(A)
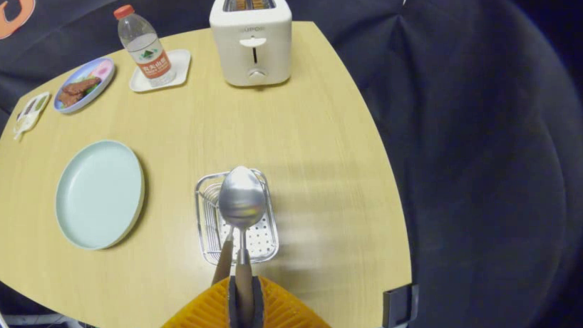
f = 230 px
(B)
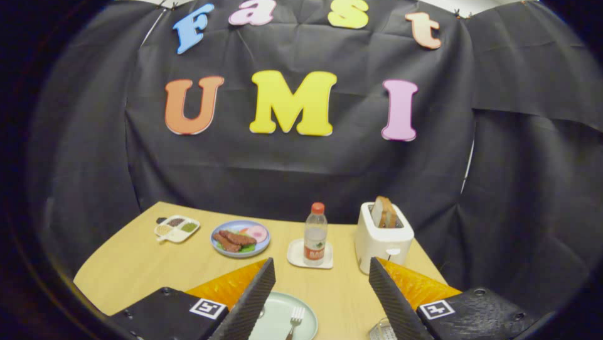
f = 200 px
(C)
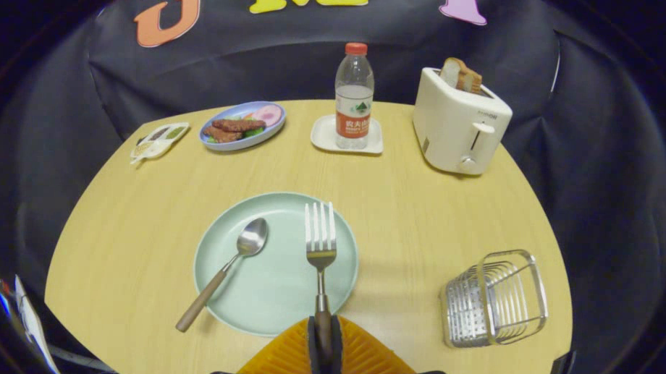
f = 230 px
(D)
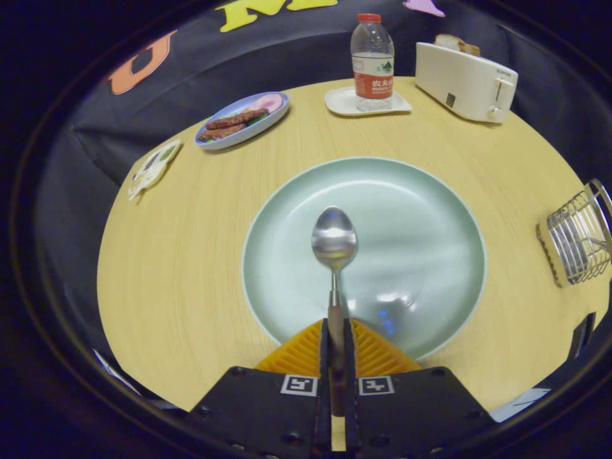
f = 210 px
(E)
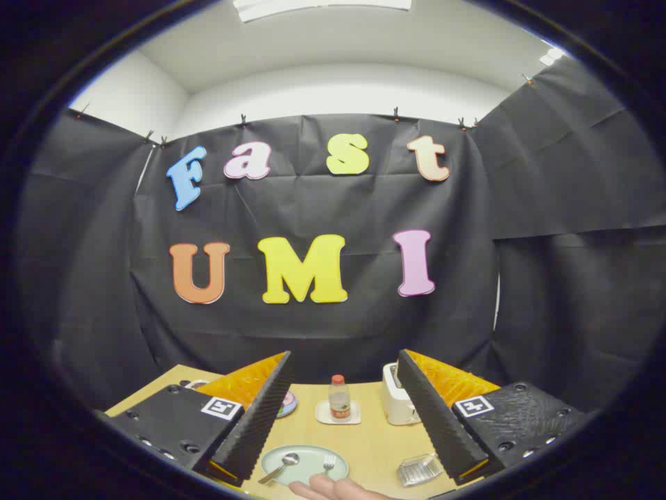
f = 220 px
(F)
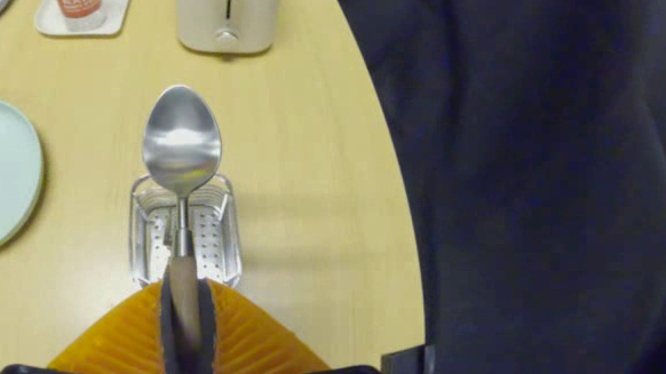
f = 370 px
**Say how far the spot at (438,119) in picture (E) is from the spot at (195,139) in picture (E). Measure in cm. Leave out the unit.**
143.8

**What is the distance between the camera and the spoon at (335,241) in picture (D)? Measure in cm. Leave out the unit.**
17.7

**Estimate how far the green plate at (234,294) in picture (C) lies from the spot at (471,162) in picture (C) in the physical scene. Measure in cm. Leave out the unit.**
42.8

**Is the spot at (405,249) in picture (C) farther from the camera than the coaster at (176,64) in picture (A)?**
no

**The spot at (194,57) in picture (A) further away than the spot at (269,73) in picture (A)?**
yes

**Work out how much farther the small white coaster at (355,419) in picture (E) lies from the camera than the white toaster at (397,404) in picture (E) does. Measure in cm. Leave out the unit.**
6.7

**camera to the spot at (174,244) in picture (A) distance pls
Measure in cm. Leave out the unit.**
27.5

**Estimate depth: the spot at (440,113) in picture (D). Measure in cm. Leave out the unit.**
25.2

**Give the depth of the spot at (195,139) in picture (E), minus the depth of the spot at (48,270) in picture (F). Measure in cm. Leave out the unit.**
68.8

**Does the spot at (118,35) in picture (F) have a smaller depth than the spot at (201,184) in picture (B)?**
yes

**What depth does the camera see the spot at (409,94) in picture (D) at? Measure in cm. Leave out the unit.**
30.0

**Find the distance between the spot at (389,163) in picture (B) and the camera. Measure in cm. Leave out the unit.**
80.6

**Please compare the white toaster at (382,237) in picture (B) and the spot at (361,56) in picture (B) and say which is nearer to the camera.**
white toaster at (382,237) in picture (B)

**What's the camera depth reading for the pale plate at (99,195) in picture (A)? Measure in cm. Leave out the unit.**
28.5

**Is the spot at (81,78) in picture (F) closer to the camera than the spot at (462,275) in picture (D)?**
no

